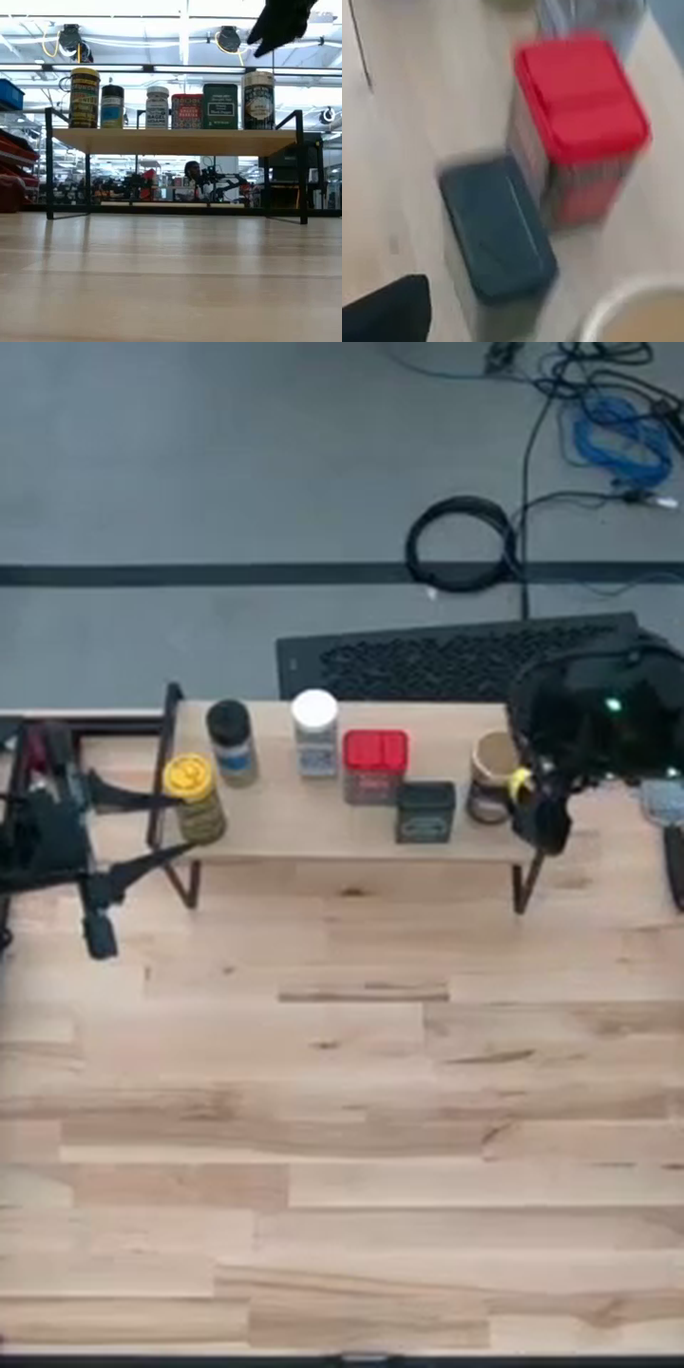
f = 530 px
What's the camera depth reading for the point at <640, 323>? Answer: 14.9 centimetres
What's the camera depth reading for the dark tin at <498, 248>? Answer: 18.5 centimetres
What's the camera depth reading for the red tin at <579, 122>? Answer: 21.9 centimetres
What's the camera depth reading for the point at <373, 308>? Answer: 8.9 centimetres
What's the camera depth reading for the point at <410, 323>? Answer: 9.7 centimetres
